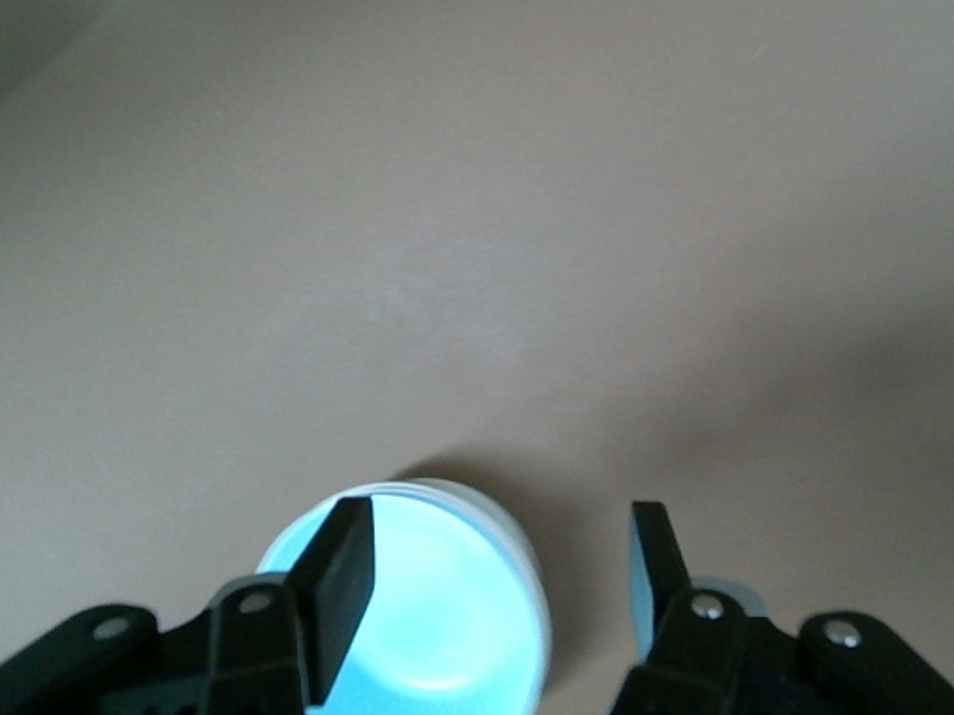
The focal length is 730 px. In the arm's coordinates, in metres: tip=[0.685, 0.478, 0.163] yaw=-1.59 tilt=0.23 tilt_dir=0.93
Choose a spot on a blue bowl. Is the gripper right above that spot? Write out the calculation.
Blue bowl: pixel (426, 625)
Where the gripper would land: (595, 409)
Offset right in the image ~ -0.074 m
Offset up in the image ~ -0.094 m
Image right, in the arm's axes = (cos(yaw), sin(yaw)) = (cos(-1.59), sin(-1.59)) = (-0.019, -1.000)
Image up, in the arm's axes = (-sin(yaw), cos(yaw)) = (1.000, -0.019)
Move = offset right * image right + offset up * image up = -0.074 * (-0.019, -1.000) + (-0.094) * (1.000, -0.019) = (-0.093, 0.076) m
New position = tip + move = (0.685, 0.478) + (-0.093, 0.076) = (0.592, 0.554) m
Distance to move = sqrt((-0.093)**2 + 0.076**2) = 0.120 m
Lined up (within 0.02 m)? 0.120 >= 0.02, so no
